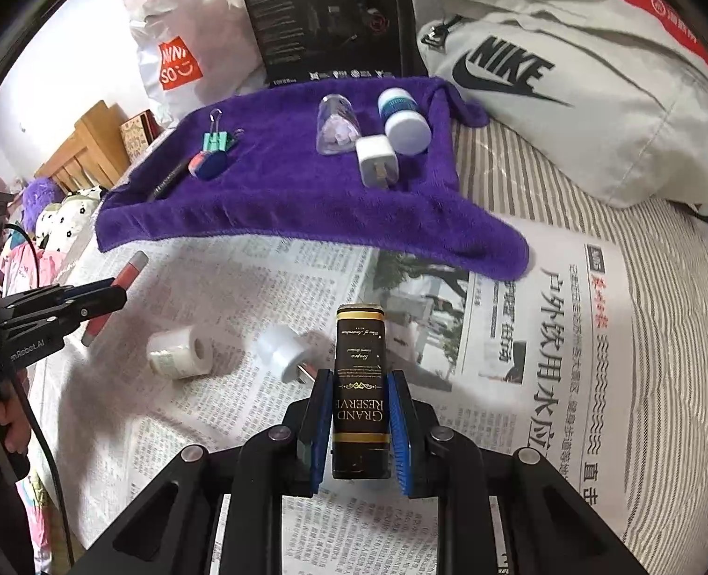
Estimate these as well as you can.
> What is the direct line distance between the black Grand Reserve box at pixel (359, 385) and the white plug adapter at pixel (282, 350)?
About 1.7 inches, straight-line.
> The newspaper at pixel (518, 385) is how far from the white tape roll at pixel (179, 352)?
It's about 6.9 inches.
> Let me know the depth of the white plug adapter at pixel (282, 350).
Its depth is about 5.2 inches.
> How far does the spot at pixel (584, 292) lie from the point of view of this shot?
5.3 inches, roughly.
